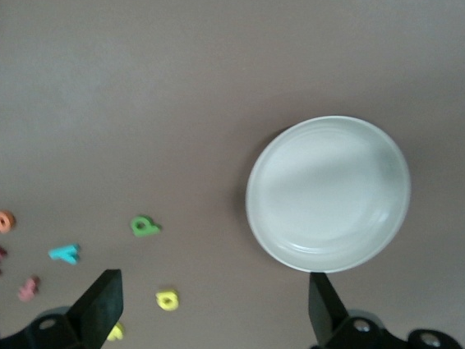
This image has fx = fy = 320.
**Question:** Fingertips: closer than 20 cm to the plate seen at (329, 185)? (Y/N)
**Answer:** N

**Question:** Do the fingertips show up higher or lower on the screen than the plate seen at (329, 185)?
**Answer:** lower

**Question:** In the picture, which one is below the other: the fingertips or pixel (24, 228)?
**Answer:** the fingertips

